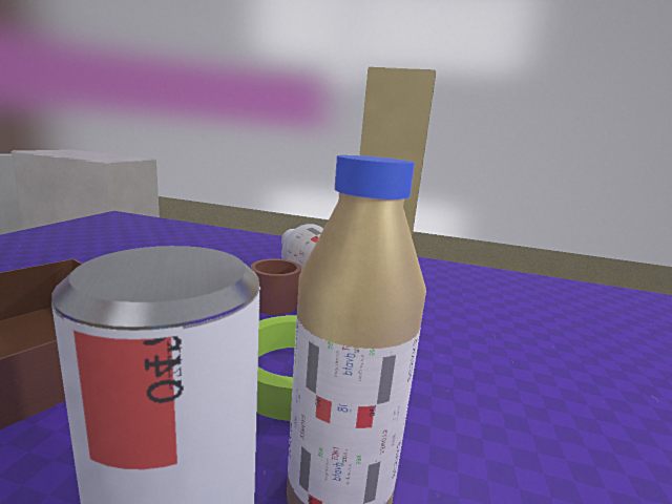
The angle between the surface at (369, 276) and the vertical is 23°.
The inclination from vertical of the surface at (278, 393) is 0°.
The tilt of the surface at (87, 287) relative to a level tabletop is 0°.
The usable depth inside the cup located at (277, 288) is 4.0 cm.
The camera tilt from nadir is 73°.
